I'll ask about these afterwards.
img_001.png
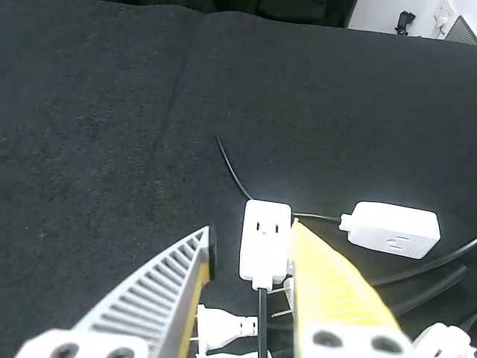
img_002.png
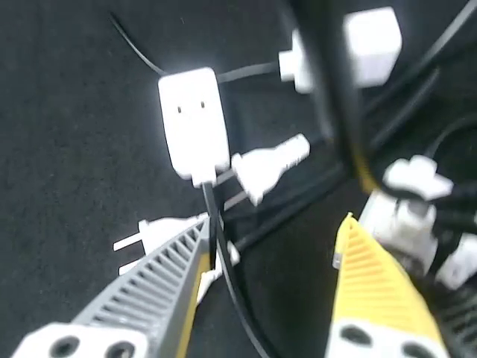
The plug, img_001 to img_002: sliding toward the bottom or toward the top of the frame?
toward the top
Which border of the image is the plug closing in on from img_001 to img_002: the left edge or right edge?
left edge
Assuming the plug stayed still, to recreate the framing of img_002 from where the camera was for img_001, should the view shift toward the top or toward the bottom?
toward the bottom
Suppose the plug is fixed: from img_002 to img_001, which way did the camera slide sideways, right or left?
left
